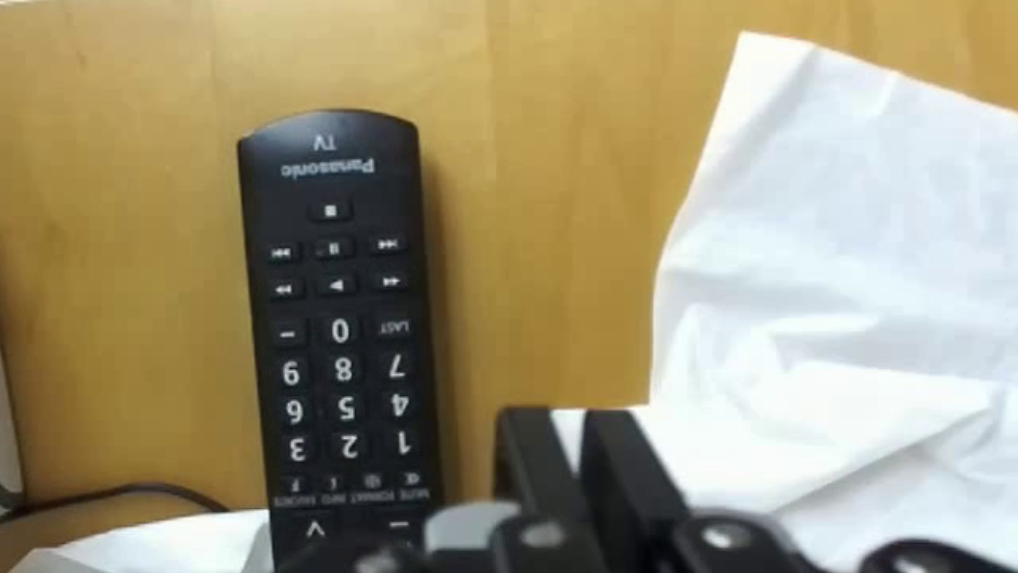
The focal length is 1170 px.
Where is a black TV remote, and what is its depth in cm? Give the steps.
Pixel: (333, 163)
Edge pixels: (253, 340), (429, 324)
Span in pixels = √((429 - 253)² + (340 - 324)²) = 177 px
Real span ≈ 4.9 cm
Distance from the camera = focal length · real span / span in pixels = 1170 · 4.9 / 177 = 32.4 cm
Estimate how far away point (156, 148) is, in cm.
34.4
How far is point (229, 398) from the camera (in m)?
0.348
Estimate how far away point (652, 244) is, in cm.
33.1
